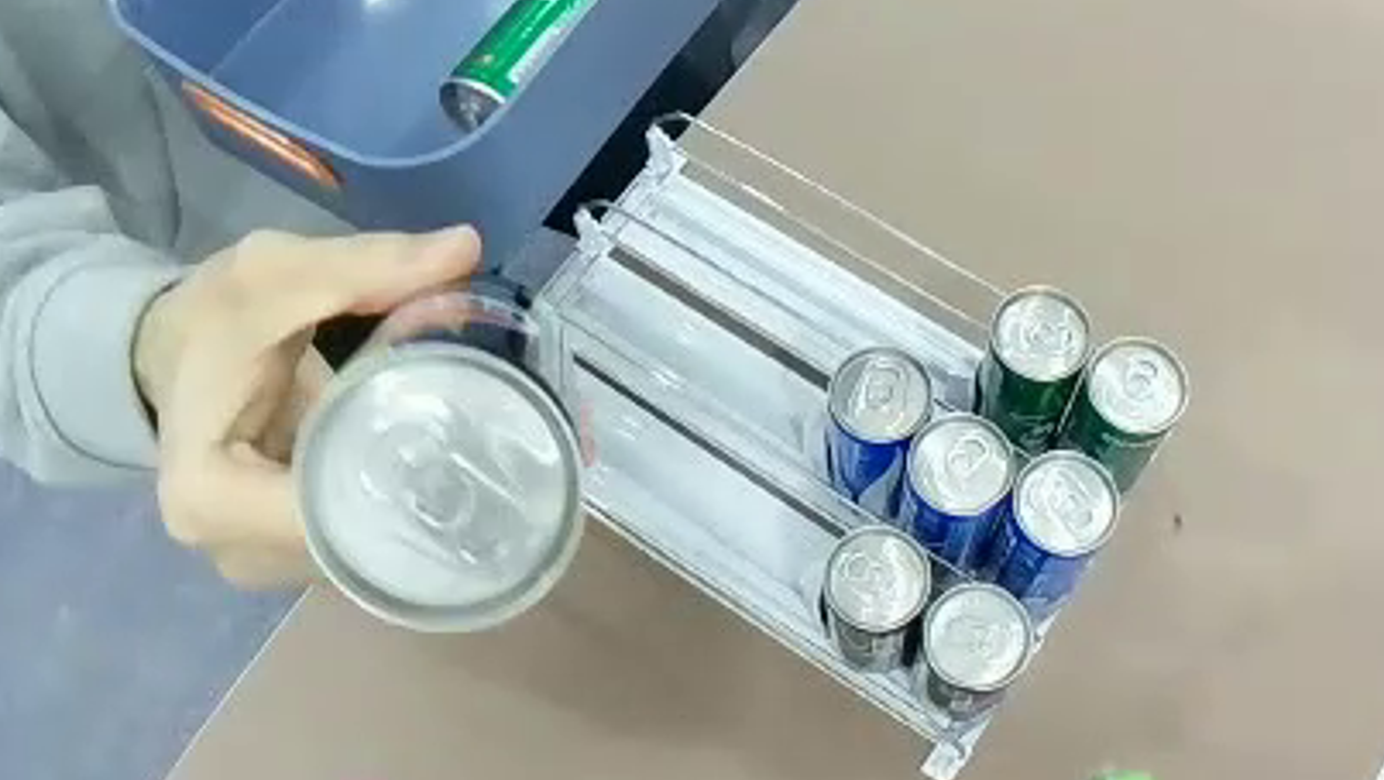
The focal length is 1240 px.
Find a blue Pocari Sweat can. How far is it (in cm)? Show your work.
Location: (877, 393)
Opposite edges: (830, 410), (907, 440)
Span in pixels = √((907 - 830)² + (440 - 410)²) = 83 px
True span ≈ 4.0 cm
Distance = focal length × true span / span in pixels = 1240 × 4.0 / 83 = 59.8 cm
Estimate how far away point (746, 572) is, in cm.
70.7
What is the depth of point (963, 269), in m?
0.774
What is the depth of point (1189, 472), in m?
0.718
